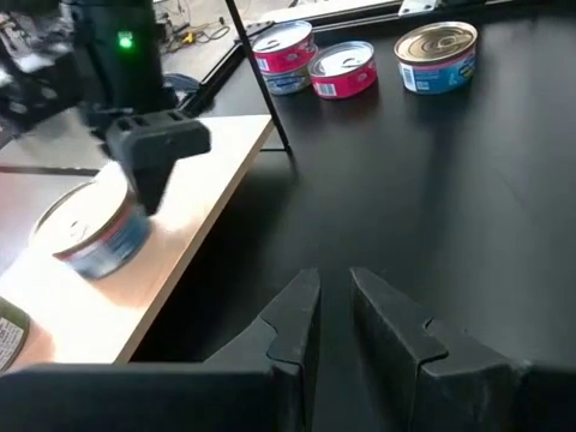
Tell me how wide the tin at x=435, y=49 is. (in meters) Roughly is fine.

The span of the tin at x=435, y=49 from edge to edge is 0.08 meters.

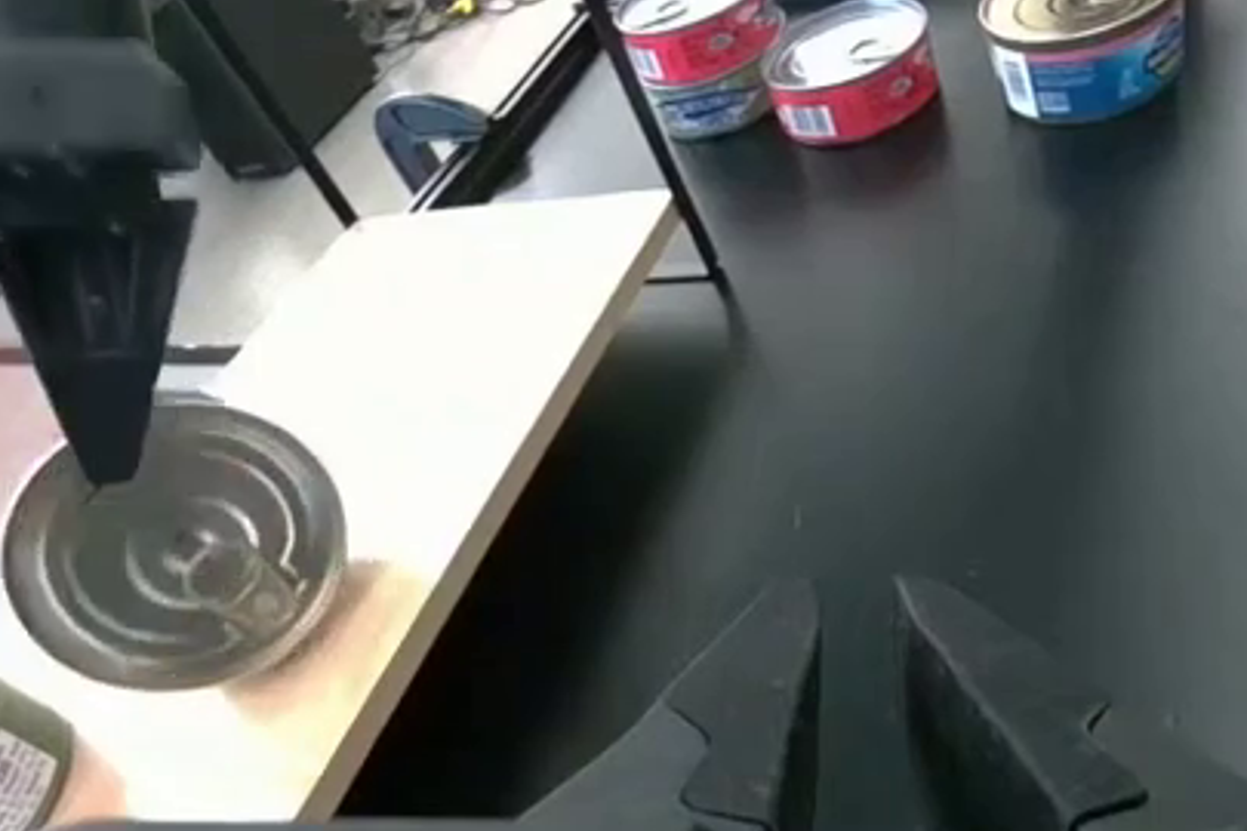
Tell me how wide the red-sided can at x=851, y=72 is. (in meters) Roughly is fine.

The span of the red-sided can at x=851, y=72 from edge to edge is 0.08 meters.

